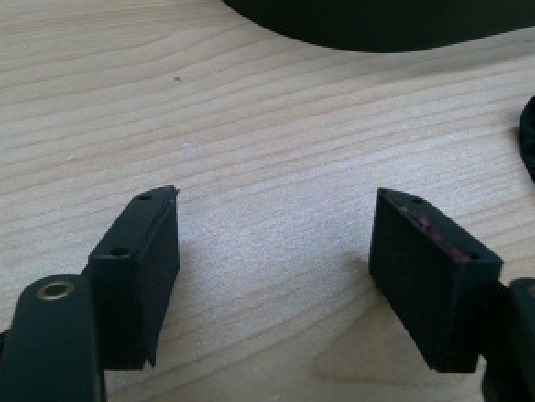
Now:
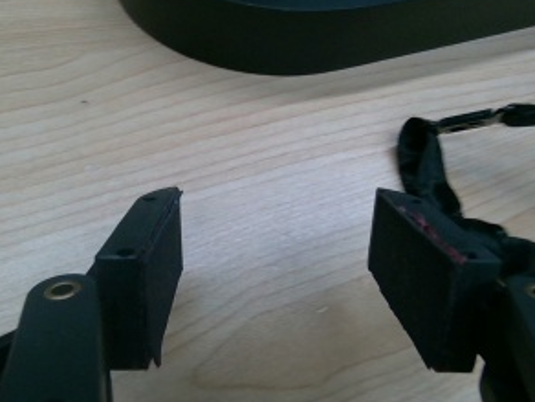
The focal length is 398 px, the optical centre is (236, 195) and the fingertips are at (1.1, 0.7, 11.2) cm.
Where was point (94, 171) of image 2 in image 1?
[192, 149]
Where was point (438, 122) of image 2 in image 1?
out of view
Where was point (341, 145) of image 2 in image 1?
[453, 125]
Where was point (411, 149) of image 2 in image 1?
out of view
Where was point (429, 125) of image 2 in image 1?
out of view
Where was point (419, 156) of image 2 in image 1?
out of view
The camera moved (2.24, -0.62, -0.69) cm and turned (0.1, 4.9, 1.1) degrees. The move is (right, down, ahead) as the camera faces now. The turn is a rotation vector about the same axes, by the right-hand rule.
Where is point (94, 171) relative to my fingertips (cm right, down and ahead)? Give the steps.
In image 1: (192, 149)
Lens distortion: small
Without the rotation = (192, 149) rotated by (-0.1, -4.9, -1.1) degrees = (156, 150)
Parallax in x = 156 - 94 = 62 px
Pixels from centre = 156 - 236 = -80 px
Depth = (focal length × move right - pixels from centre × move ahead) / parallax = (398 × 2.24 - (-80) × (-0.69)) / 62 = (891.52 - 55.2) / 62 = 836.32 / 62 = 13.5 cm
Right of the camera = (x - centre x) × depth / focal length = (94 - 236) × 13.5 / 398 = -4.8 cm
Down from the camera = (y - centre y) × depth / focal length = (171 - 195) × 13.5 / 398 = -0.8 cm
From the fingertips = (right, down, depth) - fingertips = (-4.8, -0.8, 13.5) - (1.1, 0.7, 11.2) = (-5.9, -1.5, 2.3) cm
If I closed now, would that point be between the fingertips? no
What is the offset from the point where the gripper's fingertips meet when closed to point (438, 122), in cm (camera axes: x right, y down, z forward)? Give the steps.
In image 1: out of view, so can't triangulate
Depth ≈ 13.7 cm
Right of the camera = (x - centre x) × depth / focal length = (438 - 236) × 13.7 / 398 = 7.0 cm
Down from the camera = (y - centre y) × depth / focal length = (122 - 195) × 13.7 / 398 = -2.5 cm
From the fingertips = (right, down, depth) - fingertips = (7.0, -2.5, 13.7) - (1.1, 0.7, 11.2) = (5.9, -3.2, 2.5) cm
If I closed now, would that point be between the fingertips? no
